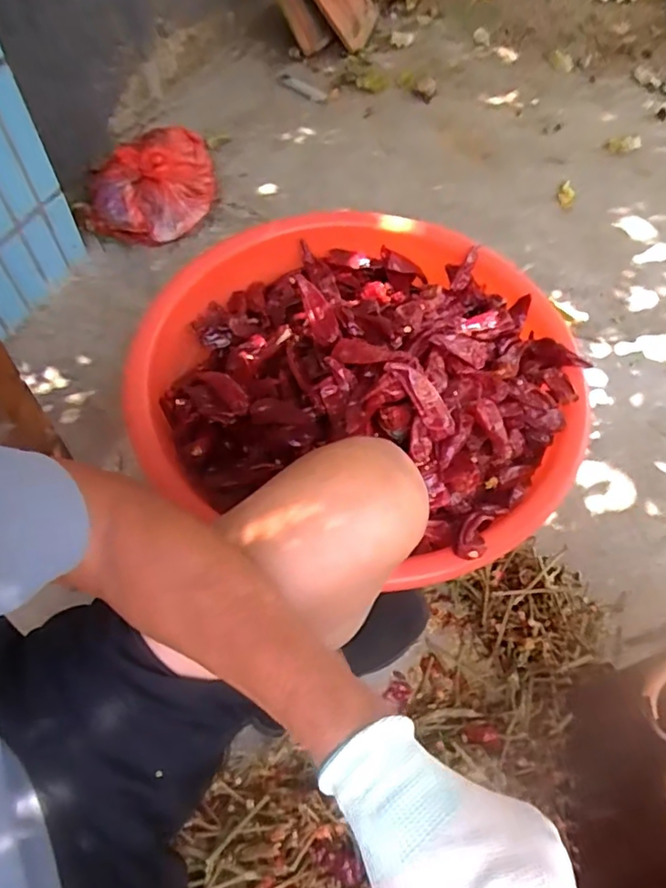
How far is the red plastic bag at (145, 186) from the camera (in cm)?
114.5
